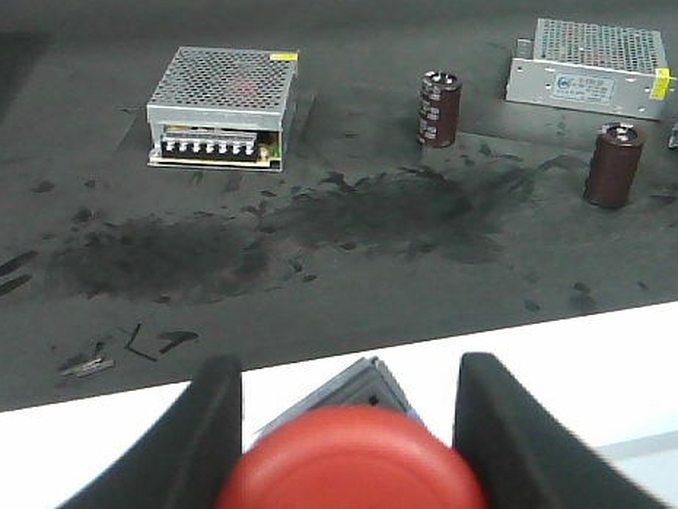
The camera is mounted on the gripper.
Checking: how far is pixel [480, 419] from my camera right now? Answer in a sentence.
From the viewpoint of this photo, pixel [480, 419] is 10.3 centimetres away.
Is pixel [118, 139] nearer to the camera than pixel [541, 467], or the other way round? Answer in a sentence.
Depth-wise, of pixel [541, 467] and pixel [118, 139], the nearer is pixel [541, 467].
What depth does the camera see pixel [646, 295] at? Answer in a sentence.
In this image, the depth of pixel [646, 295] is roughly 42.1 centimetres.
